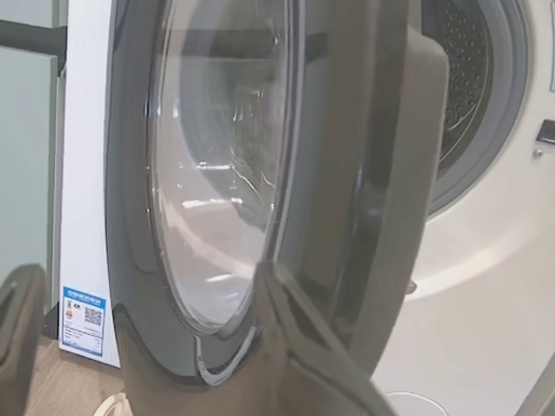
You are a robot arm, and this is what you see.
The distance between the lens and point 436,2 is 51.7 centimeters.
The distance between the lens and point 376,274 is 15.3 centimeters.
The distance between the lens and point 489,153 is 57.3 centimeters.
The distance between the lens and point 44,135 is 61.6 centimeters.
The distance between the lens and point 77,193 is 64.3 centimeters.
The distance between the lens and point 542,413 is 69.2 centimeters.
